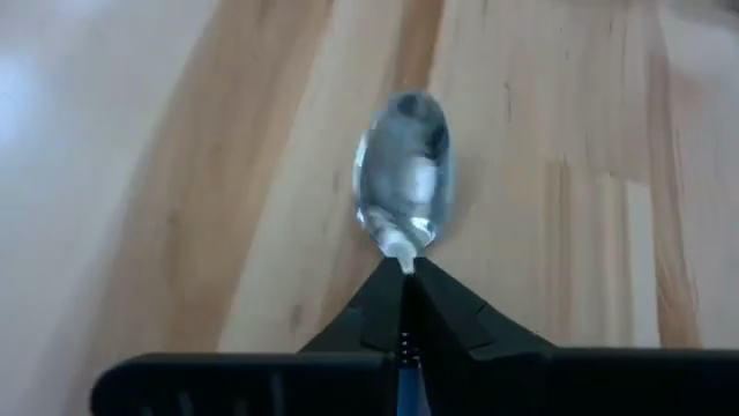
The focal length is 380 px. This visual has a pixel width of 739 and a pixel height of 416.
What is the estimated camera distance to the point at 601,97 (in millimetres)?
149

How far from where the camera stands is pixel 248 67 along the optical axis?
136 millimetres

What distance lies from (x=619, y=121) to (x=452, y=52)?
0.071 m

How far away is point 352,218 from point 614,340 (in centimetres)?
9.1

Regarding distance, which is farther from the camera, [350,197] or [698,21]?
[698,21]

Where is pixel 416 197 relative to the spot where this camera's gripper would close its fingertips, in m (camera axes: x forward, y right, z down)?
(0.006, 0.004, -0.024)

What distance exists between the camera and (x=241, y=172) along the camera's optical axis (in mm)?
123

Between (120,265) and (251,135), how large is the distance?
0.056 metres

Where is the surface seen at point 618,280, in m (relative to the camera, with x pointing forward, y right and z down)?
(0.124, 0.082, 0.023)

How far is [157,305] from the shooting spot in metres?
0.106

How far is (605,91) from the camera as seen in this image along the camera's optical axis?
150mm

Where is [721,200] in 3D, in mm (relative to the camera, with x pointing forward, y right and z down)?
(138, 131, -4)

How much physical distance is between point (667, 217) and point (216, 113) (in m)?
0.165

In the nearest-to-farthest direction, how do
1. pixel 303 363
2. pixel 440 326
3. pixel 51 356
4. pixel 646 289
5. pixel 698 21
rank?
pixel 303 363, pixel 440 326, pixel 51 356, pixel 646 289, pixel 698 21

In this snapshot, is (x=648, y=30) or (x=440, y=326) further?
(x=648, y=30)

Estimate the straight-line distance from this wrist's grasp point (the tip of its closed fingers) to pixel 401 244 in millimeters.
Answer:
10

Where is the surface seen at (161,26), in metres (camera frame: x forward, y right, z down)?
(0.138, -0.079, -0.069)

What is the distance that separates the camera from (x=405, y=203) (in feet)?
0.378

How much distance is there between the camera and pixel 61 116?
122mm

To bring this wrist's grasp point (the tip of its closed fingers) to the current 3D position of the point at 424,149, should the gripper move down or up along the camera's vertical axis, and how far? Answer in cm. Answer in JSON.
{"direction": "up", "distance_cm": 3.9}

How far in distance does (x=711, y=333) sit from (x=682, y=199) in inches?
1.86

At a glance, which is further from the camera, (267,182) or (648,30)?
(648,30)

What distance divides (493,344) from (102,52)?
0.514 feet

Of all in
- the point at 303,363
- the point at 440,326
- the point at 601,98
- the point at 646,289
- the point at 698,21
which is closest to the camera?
the point at 303,363

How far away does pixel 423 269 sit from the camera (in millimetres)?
95

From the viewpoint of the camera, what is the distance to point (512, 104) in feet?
0.469

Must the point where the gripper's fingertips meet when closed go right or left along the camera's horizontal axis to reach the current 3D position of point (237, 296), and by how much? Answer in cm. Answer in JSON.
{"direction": "left", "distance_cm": 5.0}
